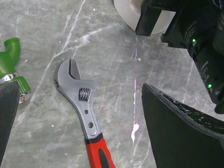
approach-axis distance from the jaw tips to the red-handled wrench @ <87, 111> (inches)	3
